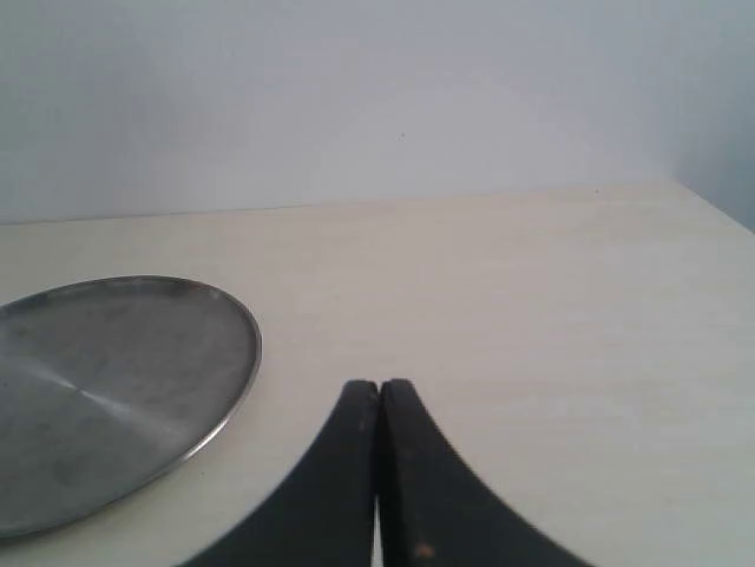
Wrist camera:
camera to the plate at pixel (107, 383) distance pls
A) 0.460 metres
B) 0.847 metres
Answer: A)
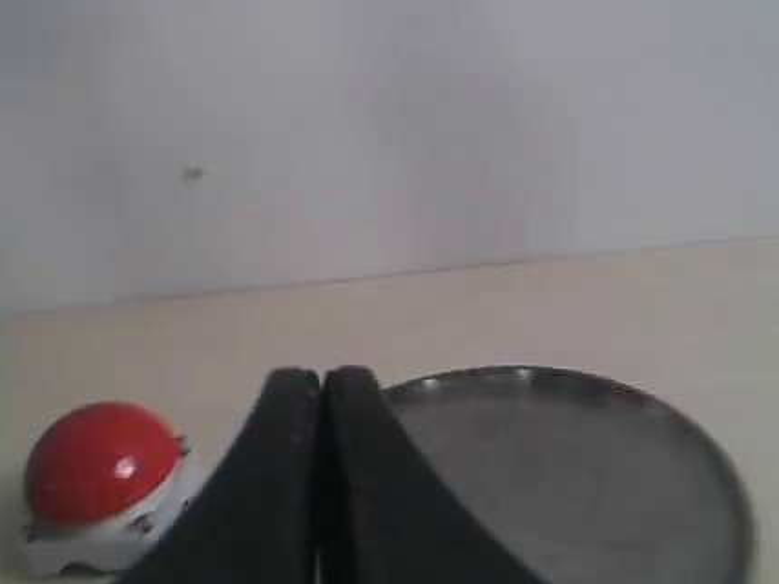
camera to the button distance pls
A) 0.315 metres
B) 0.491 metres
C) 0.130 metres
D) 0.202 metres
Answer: B)
